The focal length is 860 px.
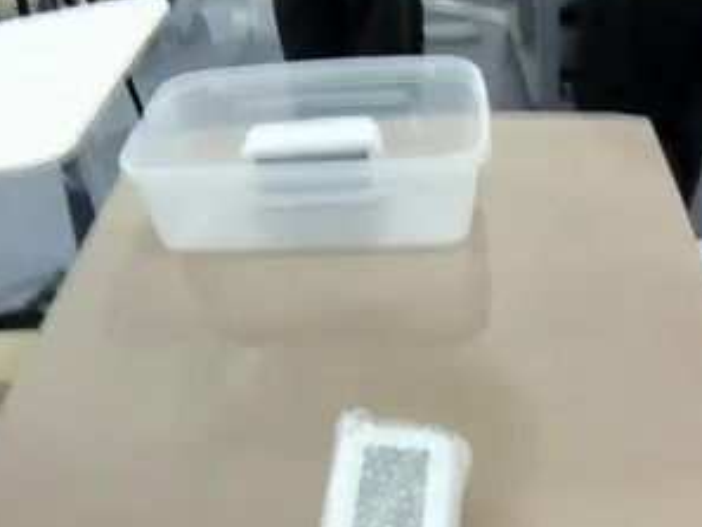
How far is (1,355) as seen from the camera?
68.99 inches

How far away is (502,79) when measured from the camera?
305.4cm

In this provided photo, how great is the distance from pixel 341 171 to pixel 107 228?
0.284 meters

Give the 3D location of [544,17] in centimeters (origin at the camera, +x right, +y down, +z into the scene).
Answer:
(57.1, -71.7, 240.0)

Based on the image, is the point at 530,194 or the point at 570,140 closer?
the point at 530,194

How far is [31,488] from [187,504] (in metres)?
0.125

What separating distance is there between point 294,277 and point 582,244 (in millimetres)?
264

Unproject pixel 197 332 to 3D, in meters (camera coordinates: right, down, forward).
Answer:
(-0.129, 0.057, 0.714)

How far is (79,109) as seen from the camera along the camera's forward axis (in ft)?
3.655

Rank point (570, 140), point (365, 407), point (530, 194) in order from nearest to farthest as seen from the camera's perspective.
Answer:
point (365, 407)
point (530, 194)
point (570, 140)

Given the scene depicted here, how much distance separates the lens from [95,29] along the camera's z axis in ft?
4.509

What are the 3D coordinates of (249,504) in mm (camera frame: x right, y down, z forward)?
(-67, 163, 565)

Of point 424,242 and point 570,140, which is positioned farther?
point 570,140

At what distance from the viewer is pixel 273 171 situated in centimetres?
71.8

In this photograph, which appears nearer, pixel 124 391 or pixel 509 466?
pixel 509 466

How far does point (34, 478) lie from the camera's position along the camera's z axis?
59.6 centimetres

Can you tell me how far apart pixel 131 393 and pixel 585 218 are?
0.448 metres

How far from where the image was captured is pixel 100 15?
1.436 meters

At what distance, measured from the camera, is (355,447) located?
52.7 centimetres

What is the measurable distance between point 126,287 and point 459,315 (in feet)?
1.005

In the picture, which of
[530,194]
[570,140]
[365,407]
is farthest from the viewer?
[570,140]

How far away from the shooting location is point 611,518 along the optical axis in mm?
533

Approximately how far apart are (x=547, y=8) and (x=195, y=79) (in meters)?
1.740
